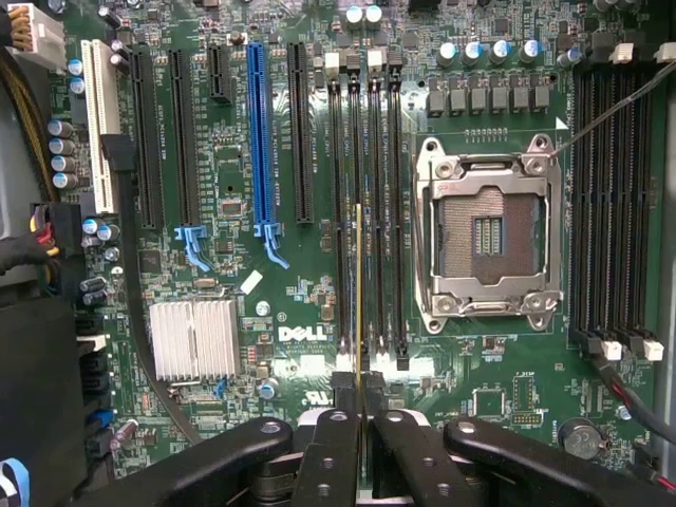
Q1. Which way, left or right, should you tell someone standing behind the camera and facing the same way to turn so the finned silver heatsink at pixel (195, 343) is straight ahead?
A1. left

Q2. If you kept only the pixel columns with index below width / 2, would the finned silver heatsink at pixel (195, 343) still be visible?
A2. yes

Q3. If a horizontal line swept down the image from its top edge, which would it touch first, the CPU socket at pixel (487, 227) or the finned silver heatsink at pixel (195, 343)?
A3. the CPU socket

